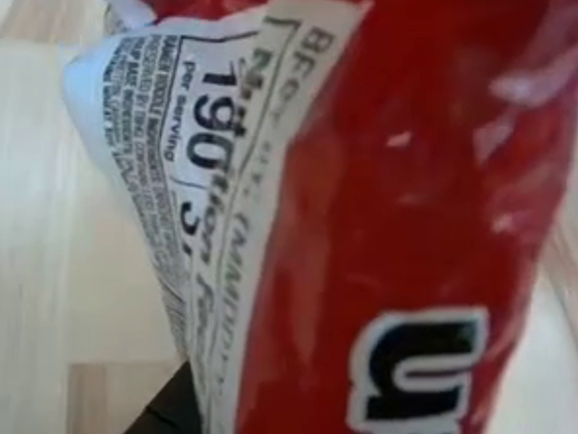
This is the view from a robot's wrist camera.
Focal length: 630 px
> checking depth order, the spot at pixel (460, 32) or the spot at pixel (117, 300) nearer the camera?
It's the spot at pixel (460, 32).
> checking depth order, the spot at pixel (86, 333) or the spot at pixel (211, 415) nearer the camera?
It's the spot at pixel (211, 415).
> For this image, determine the depth of the spot at pixel (71, 277).
It's 7.1 in away.
> What distance separates the spot at pixel (557, 415) from the camera?
Somewhere near 7.8 in.
